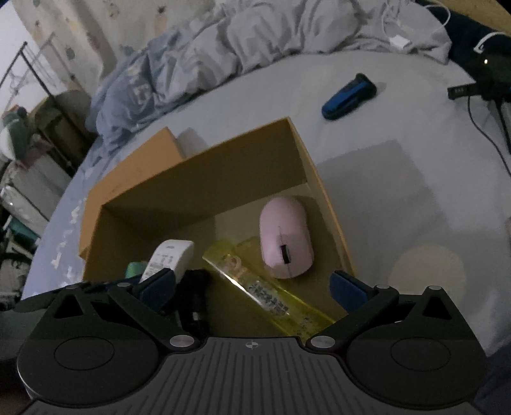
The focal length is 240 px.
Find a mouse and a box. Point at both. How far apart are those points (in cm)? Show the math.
Mouse: pixel (286, 236), depth ≈ 26.6 cm
Box: pixel (198, 178), depth ≈ 29.7 cm
Gap across the image ≈ 12.7 cm
Depth gap = 29.7 - 26.6 = 3.1 cm
Total distance = √(gap across the image² + depth gap²) = √(12.7² + 3.1²) = 13.1 cm
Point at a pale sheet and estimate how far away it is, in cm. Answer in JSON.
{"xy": [383, 166], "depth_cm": 30.5}
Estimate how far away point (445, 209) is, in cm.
23.0
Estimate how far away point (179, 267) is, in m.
0.179
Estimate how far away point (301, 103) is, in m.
0.479
